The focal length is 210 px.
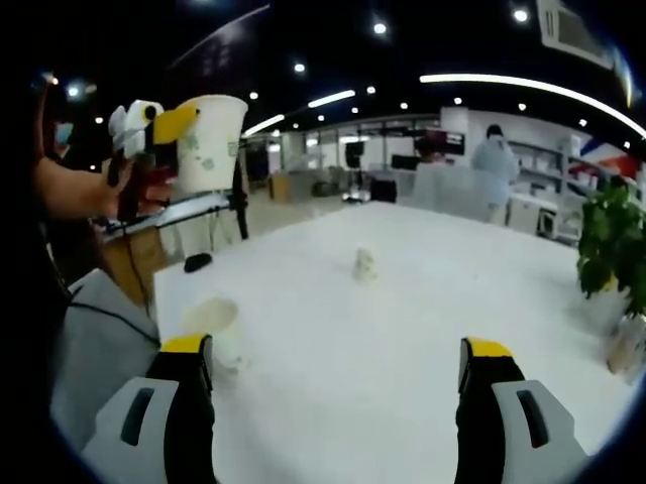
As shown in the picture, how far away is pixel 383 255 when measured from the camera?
0.575 m

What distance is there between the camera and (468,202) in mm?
910

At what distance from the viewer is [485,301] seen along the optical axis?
34.3cm

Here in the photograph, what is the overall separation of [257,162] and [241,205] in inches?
215.75

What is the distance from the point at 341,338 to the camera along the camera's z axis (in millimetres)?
307

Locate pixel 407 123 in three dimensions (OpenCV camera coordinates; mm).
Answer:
(1975, -3250, 4777)

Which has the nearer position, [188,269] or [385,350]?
[385,350]

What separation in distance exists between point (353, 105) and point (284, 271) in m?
6.157

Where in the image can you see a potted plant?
(611, 242)

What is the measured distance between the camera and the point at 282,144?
5.488 m

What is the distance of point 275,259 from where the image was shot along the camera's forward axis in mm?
578

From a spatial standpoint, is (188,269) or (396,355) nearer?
(396,355)

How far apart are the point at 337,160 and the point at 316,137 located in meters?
0.947

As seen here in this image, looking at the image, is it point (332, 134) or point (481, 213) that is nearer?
point (481, 213)

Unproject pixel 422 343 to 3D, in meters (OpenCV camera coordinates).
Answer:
(0.135, 0.149, 0.279)

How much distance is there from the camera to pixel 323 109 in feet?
17.288

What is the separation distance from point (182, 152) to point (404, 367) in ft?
1.151

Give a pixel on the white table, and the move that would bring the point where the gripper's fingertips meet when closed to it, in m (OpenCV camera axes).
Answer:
(424, 303), offset (0.163, 0.055, 0.243)

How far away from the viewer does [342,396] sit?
21.0 cm
